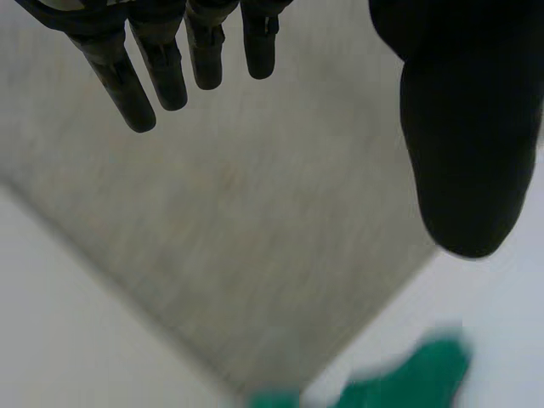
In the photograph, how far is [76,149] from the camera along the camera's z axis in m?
0.62

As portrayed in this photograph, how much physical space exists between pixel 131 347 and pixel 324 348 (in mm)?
363

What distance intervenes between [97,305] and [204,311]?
191mm

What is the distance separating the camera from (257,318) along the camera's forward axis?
0.66 meters

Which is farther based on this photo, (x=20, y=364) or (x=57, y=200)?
(x=57, y=200)

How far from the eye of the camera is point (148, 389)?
49.4 centimetres

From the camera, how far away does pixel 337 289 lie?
2.182ft

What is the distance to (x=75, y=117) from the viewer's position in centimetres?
62.2

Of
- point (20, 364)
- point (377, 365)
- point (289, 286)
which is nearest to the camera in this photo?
point (20, 364)

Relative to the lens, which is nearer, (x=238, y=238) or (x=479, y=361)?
(x=479, y=361)

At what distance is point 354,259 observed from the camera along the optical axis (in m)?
0.66

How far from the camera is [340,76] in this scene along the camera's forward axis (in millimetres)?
647

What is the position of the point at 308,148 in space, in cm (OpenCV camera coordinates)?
(7.0, -11.4, 64.9)

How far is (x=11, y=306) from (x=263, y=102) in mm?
516

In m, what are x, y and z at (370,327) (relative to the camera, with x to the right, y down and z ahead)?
(0.191, 0.238, 0.653)

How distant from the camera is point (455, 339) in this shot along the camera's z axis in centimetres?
44.1

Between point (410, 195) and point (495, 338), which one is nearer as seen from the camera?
point (495, 338)

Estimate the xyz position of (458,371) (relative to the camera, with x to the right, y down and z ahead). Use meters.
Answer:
(0.221, 0.195, 0.393)

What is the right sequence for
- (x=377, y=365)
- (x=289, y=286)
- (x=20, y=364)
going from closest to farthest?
(x=20, y=364)
(x=377, y=365)
(x=289, y=286)

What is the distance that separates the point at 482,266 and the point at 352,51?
0.45 meters

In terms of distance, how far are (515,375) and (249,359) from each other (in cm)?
45.1

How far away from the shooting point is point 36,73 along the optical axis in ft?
2.02

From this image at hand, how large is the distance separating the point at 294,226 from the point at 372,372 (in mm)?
285
